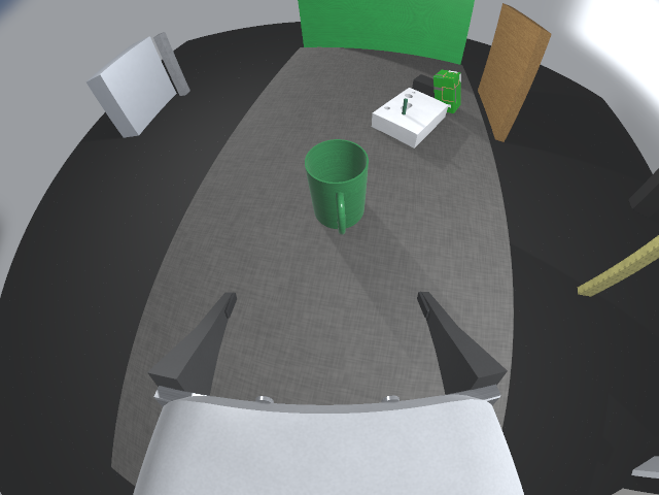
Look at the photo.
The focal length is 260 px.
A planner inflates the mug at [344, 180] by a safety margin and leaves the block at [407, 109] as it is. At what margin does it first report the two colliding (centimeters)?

16.6

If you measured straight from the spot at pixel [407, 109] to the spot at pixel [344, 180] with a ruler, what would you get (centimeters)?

25.2

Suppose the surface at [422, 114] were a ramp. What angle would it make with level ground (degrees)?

0

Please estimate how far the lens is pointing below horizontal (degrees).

63

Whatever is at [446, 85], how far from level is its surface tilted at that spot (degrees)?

90

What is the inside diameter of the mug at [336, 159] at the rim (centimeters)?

7.8

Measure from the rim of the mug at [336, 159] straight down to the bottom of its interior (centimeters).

10.4

